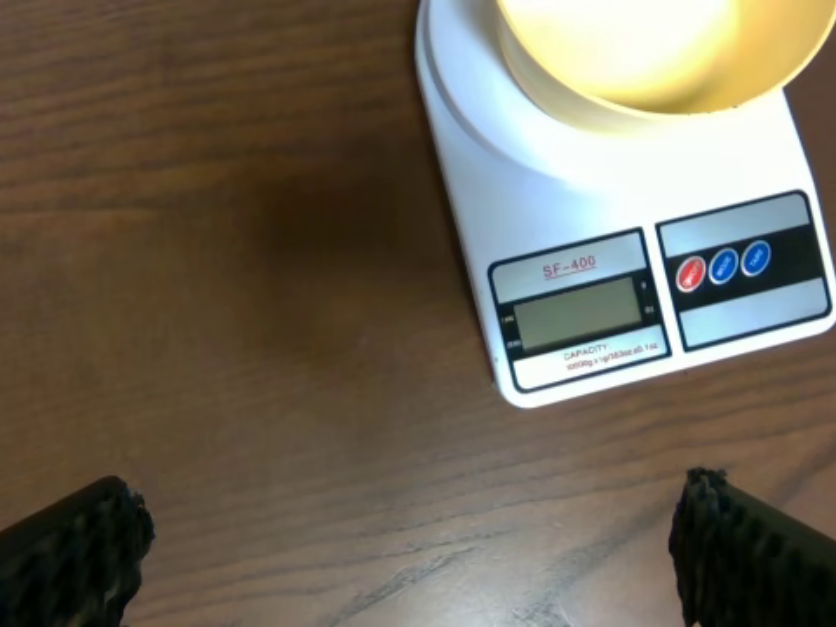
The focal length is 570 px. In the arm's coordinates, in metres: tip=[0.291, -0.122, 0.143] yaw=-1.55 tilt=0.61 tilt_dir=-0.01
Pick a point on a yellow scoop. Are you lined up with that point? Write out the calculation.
Yellow scoop: at (643, 58)
Going straight down, the gripper lands at: (402, 445)
Offset right in the image: about 0.092 m
Offset up in the image: about 0.153 m
Image right, in the arm's axes = (cos(yaw), sin(yaw)) = (cos(-1.55), sin(-1.55)) = (0.021, -1.000)
Image up, in the arm's axes = (-sin(yaw), cos(yaw)) = (1.000, 0.021)
Move = offset right * image right + offset up * image up = 0.092 * (0.021, -1.000) + 0.153 * (1.000, 0.021) = (0.155, -0.089) m
Target = tip + move = (0.291, -0.122) + (0.155, -0.089) = (0.446, -0.211) m
Distance to move = sqrt(0.155^2 + (-0.089)^2) = 0.179 m
Lined up (within 0.02 m)? 0.179 >= 0.02, so no
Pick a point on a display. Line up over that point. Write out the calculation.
Display: at (593, 310)
Going straight down, the gripper lands at: (402, 445)
Offset right in the image: about 0.078 m
Offset up in the image: about 0.056 m
Image right, in the arm's axes = (cos(yaw), sin(yaw)) = (cos(-1.55), sin(-1.55)) = (0.021, -1.000)
Image up, in the arm's axes = (-sin(yaw), cos(yaw)) = (1.000, 0.021)
Move = offset right * image right + offset up * image up = 0.078 * (0.021, -1.000) + 0.056 * (1.000, 0.021) = (0.058, -0.077) m
Target = tip + move = (0.291, -0.122) + (0.058, -0.077) = (0.349, -0.199) m
Distance to move = sqrt(0.058^2 + (-0.077)^2) = 0.096 m
Lined up to begin with (within 0.02 m)? 0.096 >= 0.02, so no
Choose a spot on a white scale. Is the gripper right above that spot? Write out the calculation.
White scale: at (643, 237)
Going straight down, the gripper lands at: (402, 445)
Offset right in the image: about 0.099 m
Offset up in the image: about 0.087 m
Image right, in the arm's axes = (cos(yaw), sin(yaw)) = (cos(-1.55), sin(-1.55)) = (0.021, -1.000)
Image up, in the arm's axes = (-sin(yaw), cos(yaw)) = (1.000, 0.021)
Move = offset right * image right + offset up * image up = 0.099 * (0.021, -1.000) + 0.087 * (1.000, 0.021) = (0.089, -0.097) m
Target = tip + move = (0.291, -0.122) + (0.089, -0.097) = (0.380, -0.219) m
Distance to move = sqrt(0.089^2 + (-0.097)^2) = 0.132 m
Lined up (within 0.02 m)? 0.132 >= 0.02, so no
